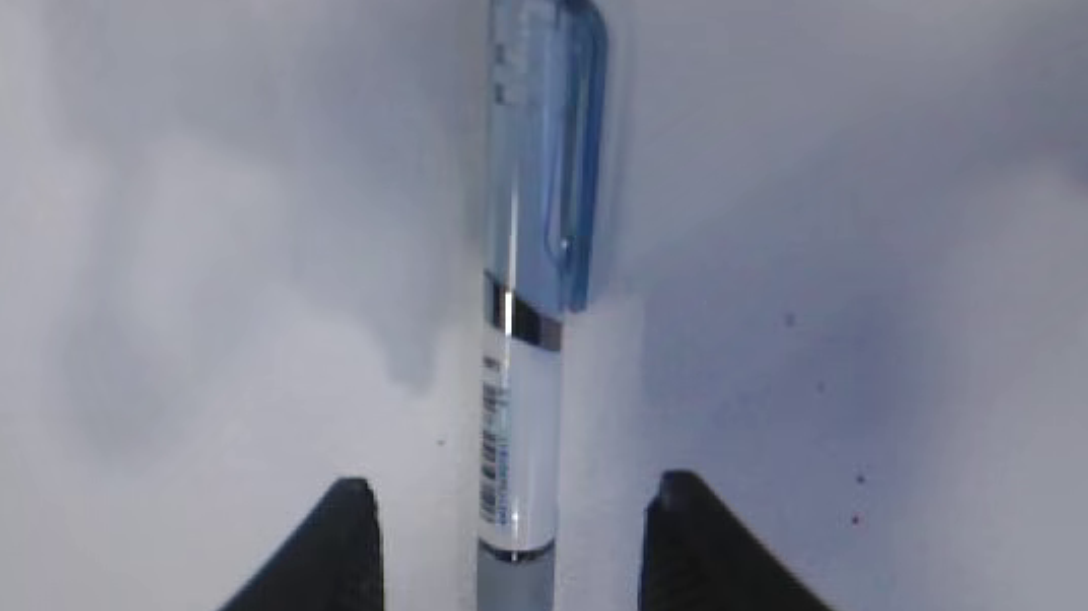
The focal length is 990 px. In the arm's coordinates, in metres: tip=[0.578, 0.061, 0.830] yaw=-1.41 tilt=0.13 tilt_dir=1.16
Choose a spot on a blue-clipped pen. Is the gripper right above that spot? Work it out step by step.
Blue-clipped pen: pixel (522, 356)
Spot straight below the gripper: (519, 424)
Error right in the image ≈ 0.001 m
Error up in the image ≈ 0.010 m
Image right, in the arm's axes = (cos(yaw), sin(yaw)) = (cos(-1.41), sin(-1.41)) = (0.160, -0.987)
Image up, in the arm's axes = (-sin(yaw), cos(yaw)) = (0.987, 0.160)
Move = error right × image right + error up × image up = 0.001 × (0.160, -0.987) + 0.010 × (0.987, 0.160) = (0.010, 0.001) m
New position = tip + move = (0.578, 0.061) + (0.010, 0.001) = (0.588, 0.062) m
Distance to move = √(0.010² + 0.001²) = 0.010 m
Lined up (within 0.02 m)? 0.010 < 0.02, so yes
